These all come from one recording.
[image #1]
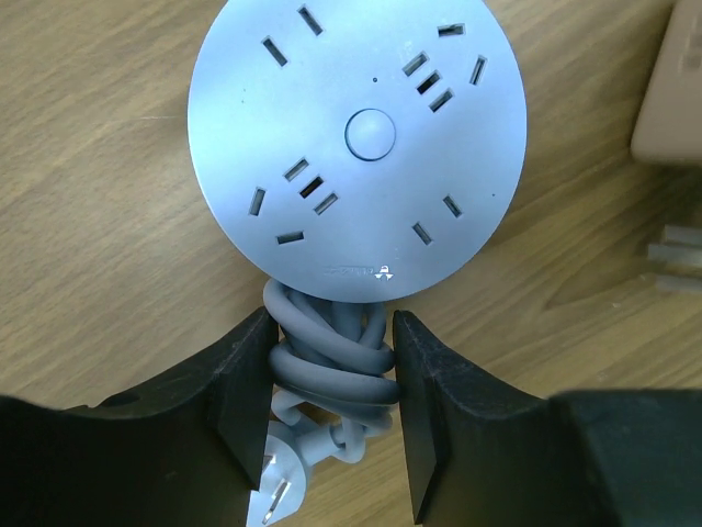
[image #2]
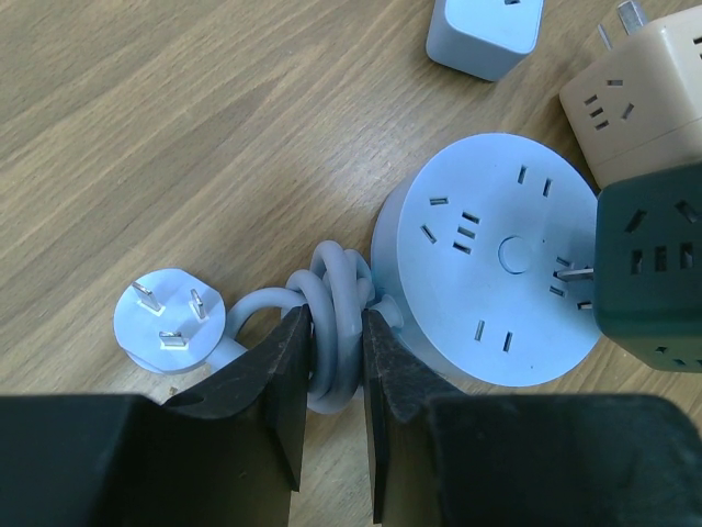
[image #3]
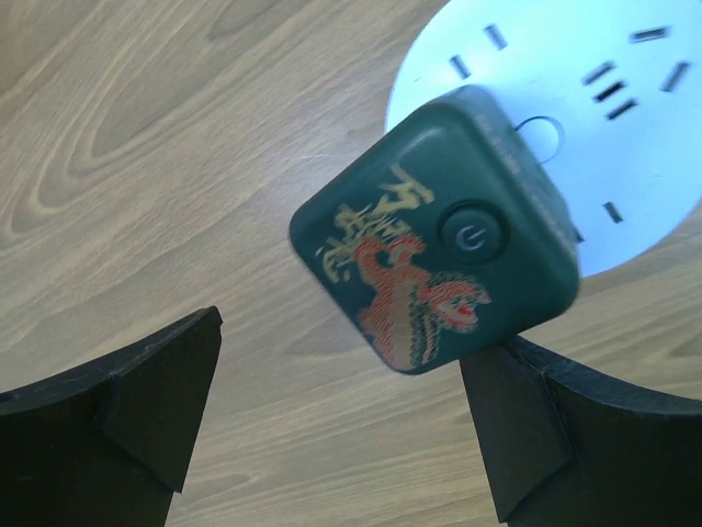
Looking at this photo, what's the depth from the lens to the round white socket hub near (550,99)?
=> 0.126 metres
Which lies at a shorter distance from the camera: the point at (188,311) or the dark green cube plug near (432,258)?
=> The dark green cube plug near (432,258)
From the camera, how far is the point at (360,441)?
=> 0.239 metres
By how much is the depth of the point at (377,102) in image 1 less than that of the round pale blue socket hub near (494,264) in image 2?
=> 0.041 metres
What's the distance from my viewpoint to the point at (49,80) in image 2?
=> 0.169 metres
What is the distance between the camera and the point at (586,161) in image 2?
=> 0.212 metres
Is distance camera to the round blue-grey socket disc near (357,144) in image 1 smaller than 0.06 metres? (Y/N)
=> N
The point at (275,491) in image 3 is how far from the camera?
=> 0.273 metres
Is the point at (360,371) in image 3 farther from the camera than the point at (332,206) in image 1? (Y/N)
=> Y
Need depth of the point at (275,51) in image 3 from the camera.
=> 0.182 metres
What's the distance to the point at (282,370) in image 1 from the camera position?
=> 0.131 metres
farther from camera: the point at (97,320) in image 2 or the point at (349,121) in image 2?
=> The point at (349,121) in image 2
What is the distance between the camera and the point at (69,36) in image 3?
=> 0.209 metres
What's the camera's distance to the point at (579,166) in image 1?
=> 0.167 metres
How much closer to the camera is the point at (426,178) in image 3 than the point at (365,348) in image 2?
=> 0.031 metres
